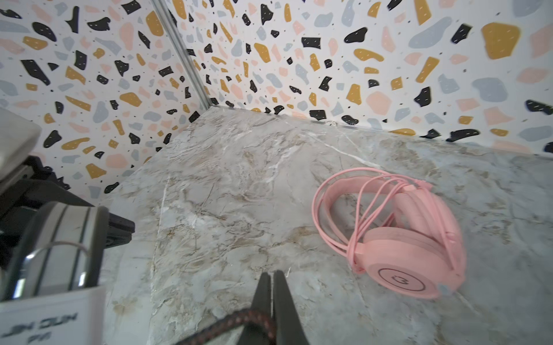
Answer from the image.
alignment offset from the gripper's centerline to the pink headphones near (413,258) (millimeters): 167 to the right / 100 down
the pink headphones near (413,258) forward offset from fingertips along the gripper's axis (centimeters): 9.6
